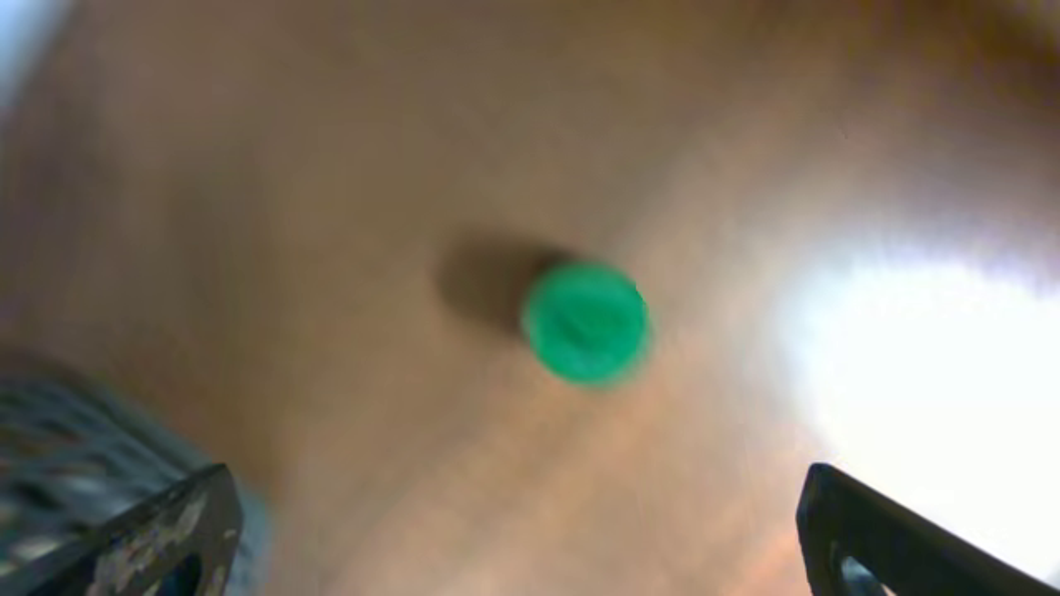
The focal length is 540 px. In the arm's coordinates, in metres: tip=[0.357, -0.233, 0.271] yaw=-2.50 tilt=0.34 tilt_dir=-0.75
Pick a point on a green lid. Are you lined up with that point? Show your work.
Green lid: pixel (583, 307)
Going straight down, the gripper lands at: (550, 328)
Error right in the picture: about 0.018 m
Error up in the picture: about 0.011 m
Picture right, in the arm's axes = (cos(yaw), sin(yaw)) = (cos(-2.50), sin(-2.50)) = (-0.801, -0.598)
Picture up, in the arm's axes = (-sin(yaw), cos(yaw)) = (0.598, -0.801)
Move = error right * picture right + error up * picture up = 0.018 * (-0.801, -0.598) + 0.011 * (0.598, -0.801) = (-0.008, -0.020) m
Goal = tip + move = (0.357, -0.233) + (-0.008, -0.020) = (0.349, -0.253) m
Length of the move = sqrt((-0.008)^2 + (-0.020)^2) = 0.022 m
Lined up (within 0.02 m)? 0.022 >= 0.02, so no
